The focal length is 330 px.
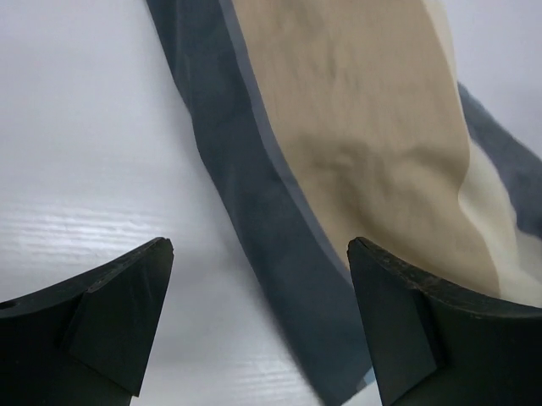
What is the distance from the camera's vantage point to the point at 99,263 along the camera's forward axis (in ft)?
0.66

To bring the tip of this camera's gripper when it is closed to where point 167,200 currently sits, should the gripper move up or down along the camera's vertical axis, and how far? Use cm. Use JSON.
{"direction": "up", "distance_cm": 2.1}

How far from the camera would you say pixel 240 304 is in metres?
0.23

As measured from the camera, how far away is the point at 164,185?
0.22 m

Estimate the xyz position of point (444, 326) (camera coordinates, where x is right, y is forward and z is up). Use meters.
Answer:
(0.036, 0.070, -0.025)

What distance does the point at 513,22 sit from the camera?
1.137ft

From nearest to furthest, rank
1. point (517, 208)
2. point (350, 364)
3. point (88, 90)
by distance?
point (88, 90)
point (350, 364)
point (517, 208)

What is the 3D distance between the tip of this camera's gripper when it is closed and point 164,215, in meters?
0.09

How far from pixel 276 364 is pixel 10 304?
183 mm

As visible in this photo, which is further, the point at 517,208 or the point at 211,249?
the point at 517,208

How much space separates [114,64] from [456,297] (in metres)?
0.24

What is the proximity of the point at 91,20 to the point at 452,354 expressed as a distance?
0.27 meters

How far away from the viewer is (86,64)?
0.22 meters

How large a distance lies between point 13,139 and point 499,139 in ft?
1.28

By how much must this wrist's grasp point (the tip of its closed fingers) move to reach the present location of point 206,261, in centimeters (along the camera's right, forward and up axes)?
(-3.9, 7.2, -2.0)

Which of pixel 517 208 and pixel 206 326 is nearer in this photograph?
pixel 206 326

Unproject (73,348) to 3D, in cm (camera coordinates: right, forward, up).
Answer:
(-4.8, 7.8, -3.4)

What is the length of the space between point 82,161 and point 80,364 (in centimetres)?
16.1

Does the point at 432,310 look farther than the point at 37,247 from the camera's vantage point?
No

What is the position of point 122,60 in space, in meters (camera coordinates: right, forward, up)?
(-0.103, 0.223, 0.100)

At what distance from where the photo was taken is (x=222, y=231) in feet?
0.74

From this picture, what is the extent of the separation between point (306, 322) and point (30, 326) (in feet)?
0.63

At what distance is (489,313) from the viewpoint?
0.206ft

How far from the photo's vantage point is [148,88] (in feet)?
0.74

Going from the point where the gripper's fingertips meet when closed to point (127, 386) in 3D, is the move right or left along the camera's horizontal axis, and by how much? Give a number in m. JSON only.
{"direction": "left", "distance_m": 0.042}

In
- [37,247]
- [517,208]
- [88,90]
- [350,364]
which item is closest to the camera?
[37,247]

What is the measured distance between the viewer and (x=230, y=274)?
0.739 ft
